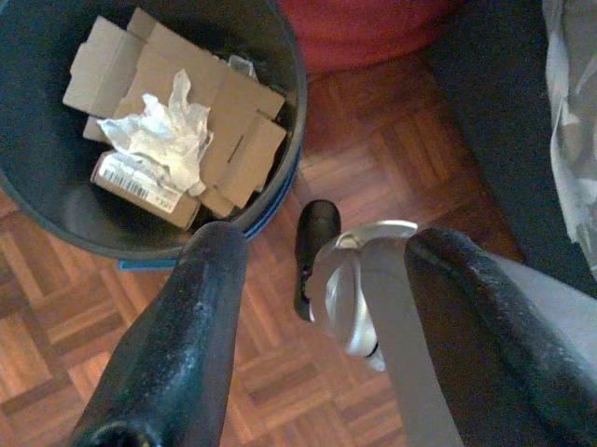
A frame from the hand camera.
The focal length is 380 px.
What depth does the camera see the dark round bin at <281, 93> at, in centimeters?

It's 44.6 centimeters away.

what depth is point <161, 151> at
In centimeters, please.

47.1 centimeters.

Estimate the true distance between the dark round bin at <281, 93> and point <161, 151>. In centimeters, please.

Best guess: 16.6 centimeters.

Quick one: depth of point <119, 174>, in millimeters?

Its depth is about 453 millimeters.

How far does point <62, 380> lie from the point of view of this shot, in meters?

0.634 meters, roughly.

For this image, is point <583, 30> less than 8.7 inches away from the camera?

No

